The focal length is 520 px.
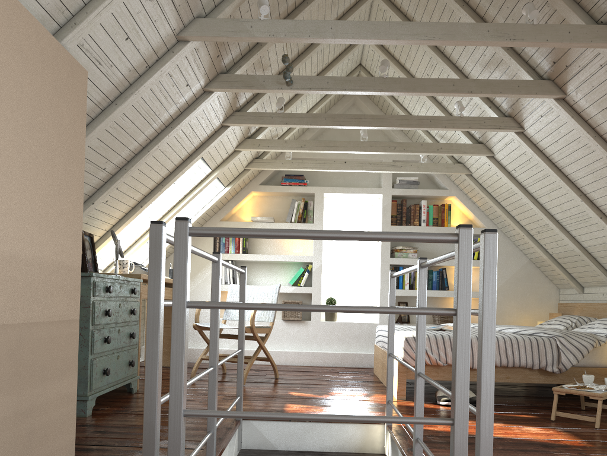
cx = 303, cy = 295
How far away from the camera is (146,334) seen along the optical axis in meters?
1.25

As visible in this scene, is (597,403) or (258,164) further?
(258,164)

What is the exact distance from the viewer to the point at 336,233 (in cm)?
119

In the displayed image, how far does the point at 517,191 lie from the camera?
169 inches

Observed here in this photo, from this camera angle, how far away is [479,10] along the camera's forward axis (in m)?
3.05

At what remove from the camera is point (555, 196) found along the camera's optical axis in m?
3.98

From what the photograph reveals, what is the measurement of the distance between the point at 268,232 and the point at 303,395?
100.0 inches

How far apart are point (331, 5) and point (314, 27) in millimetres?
1194

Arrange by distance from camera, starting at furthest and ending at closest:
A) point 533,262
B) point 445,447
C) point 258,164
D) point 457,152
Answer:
1. point 533,262
2. point 258,164
3. point 457,152
4. point 445,447

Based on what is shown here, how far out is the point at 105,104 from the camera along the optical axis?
8.15ft

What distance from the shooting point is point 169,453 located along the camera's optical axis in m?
1.19

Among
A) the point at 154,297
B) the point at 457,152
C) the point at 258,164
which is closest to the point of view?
the point at 154,297

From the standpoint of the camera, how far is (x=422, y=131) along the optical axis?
4.88 metres

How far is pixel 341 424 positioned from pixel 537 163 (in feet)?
8.00

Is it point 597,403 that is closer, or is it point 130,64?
point 130,64

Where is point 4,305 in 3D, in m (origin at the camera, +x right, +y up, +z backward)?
(-0.91, -0.03, -1.58)

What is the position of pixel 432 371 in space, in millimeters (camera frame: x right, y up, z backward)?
(874, -515, -3533)

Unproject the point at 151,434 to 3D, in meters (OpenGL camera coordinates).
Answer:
(-0.36, -0.33, -1.25)

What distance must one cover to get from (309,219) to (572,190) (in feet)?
8.29

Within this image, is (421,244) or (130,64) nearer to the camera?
(130,64)

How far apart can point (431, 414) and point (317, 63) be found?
2.79 meters

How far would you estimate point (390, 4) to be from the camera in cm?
370

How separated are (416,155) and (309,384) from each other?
2.72m
